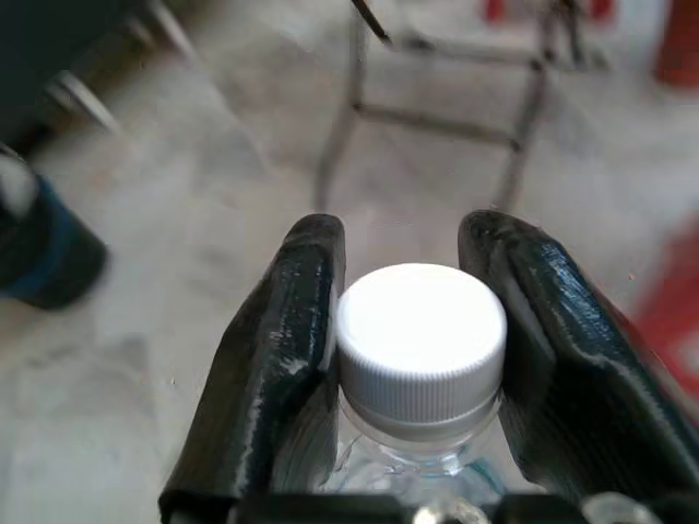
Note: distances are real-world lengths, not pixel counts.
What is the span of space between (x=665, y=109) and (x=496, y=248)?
1152mm

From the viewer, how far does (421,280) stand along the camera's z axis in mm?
75

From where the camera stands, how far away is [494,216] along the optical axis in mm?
84

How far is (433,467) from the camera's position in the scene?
0.213 ft

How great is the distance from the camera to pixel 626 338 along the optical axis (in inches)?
2.22

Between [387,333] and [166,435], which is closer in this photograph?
[387,333]

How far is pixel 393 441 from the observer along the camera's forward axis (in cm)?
6.6

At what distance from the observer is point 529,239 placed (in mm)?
70

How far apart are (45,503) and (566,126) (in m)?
1.342

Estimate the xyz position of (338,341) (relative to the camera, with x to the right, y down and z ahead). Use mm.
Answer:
(-2, 13, 66)

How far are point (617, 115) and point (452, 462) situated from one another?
3.704 feet

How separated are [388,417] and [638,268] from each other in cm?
97.2

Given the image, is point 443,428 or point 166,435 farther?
point 166,435

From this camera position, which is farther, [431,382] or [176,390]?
[176,390]

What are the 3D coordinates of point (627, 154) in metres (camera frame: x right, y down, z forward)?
(0.591, -0.218, 0.928)

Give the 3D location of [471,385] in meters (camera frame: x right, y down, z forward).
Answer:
(0.018, 0.018, 0.063)

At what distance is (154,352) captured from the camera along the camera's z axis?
0.969 meters

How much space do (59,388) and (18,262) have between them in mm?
296

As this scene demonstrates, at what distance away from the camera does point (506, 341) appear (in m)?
0.066

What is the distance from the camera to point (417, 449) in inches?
2.57
